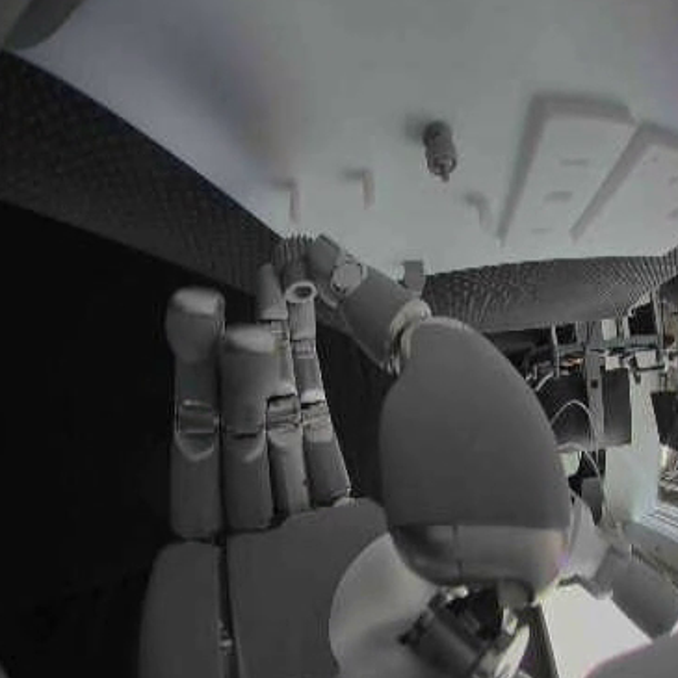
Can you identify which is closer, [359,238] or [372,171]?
[372,171]

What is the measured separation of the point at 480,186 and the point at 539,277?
0.201 metres

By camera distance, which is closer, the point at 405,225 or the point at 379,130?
the point at 379,130

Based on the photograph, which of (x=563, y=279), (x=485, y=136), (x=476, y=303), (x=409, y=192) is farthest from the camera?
(x=476, y=303)

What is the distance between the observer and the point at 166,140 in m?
0.089

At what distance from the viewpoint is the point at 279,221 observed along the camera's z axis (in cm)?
16.4

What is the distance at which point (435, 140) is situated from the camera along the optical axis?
92mm

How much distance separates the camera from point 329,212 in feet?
0.516

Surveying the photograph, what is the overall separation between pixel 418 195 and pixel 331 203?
5.4 centimetres

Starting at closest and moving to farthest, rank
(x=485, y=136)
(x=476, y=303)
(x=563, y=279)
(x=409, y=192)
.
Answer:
(x=485, y=136), (x=409, y=192), (x=563, y=279), (x=476, y=303)

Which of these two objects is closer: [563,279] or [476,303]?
[563,279]

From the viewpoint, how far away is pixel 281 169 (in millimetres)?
121

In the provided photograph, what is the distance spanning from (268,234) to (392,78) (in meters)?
0.132

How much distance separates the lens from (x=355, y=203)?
0.490 ft

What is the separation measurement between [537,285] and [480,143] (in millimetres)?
257

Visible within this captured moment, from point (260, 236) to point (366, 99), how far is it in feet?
0.407

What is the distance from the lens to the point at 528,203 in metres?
0.123

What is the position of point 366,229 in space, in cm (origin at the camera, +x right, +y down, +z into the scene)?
(2.0, -6.4, 17.7)

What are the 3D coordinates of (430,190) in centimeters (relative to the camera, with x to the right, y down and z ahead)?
(5.3, -7.2, 13.4)

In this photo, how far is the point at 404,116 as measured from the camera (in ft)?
0.297

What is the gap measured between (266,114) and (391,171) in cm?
6.8

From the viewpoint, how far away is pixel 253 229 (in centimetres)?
17.6

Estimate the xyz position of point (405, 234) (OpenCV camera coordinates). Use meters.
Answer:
(0.051, -0.065, 0.184)
